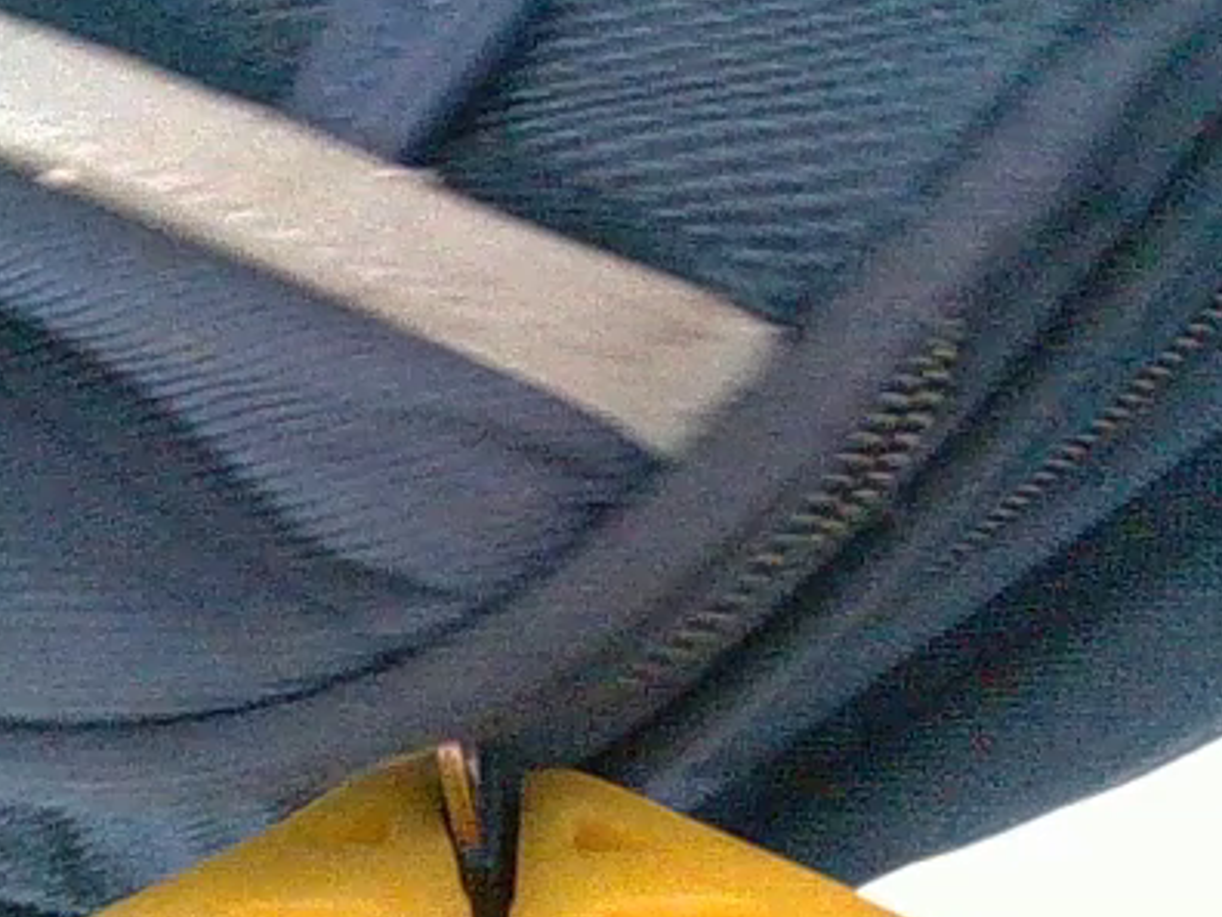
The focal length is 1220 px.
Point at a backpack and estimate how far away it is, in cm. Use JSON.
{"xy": [834, 384], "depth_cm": 7.2}
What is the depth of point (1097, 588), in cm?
9.2
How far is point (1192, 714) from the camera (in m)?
0.09
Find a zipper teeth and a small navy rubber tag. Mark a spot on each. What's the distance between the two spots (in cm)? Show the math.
Zipper teeth: pixel (890, 436), depth ≈ 7.7 cm
Small navy rubber tag: pixel (430, 4), depth ≈ 7.6 cm
Difference across the image ≈ 4.0 cm
Depth difference = 7.7 - 7.6 = 0.1 cm
Straight-line distance = √(difference across the image² + depth difference²) = √(4.0² + 0.1²) = 4.0 cm
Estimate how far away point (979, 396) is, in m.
0.08
